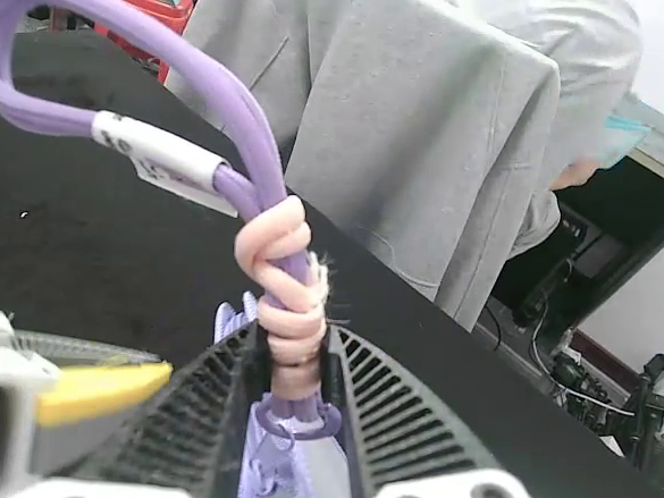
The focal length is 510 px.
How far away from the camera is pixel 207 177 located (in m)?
0.11

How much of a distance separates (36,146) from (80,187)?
0.07 metres

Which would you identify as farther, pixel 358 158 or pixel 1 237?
pixel 358 158

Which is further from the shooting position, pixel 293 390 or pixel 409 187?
pixel 409 187

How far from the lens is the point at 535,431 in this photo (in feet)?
1.46

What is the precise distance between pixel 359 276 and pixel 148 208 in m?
0.21

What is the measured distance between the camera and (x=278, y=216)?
0.371 ft

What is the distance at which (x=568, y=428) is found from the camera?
461mm

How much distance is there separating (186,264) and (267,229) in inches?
13.65

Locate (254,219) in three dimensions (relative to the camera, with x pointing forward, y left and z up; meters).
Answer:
(0.114, 0.017, 0.007)

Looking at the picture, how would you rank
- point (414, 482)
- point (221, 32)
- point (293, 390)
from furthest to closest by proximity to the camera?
1. point (221, 32)
2. point (293, 390)
3. point (414, 482)

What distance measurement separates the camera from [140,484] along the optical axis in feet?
0.25

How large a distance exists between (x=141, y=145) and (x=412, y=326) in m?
0.40

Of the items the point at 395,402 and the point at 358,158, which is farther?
the point at 358,158

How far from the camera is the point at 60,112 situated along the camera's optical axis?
0.12 m

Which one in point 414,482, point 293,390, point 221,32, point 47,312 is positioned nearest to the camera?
point 414,482

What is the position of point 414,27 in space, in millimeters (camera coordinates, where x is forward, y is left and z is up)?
(529, -84, 226)

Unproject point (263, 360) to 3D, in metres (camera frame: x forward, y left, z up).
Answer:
(0.121, 0.016, -0.026)

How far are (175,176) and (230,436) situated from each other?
58 mm

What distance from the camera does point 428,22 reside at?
20.59 inches

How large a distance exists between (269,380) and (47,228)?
14.36 inches

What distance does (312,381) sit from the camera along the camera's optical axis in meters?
0.13

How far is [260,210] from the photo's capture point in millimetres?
115
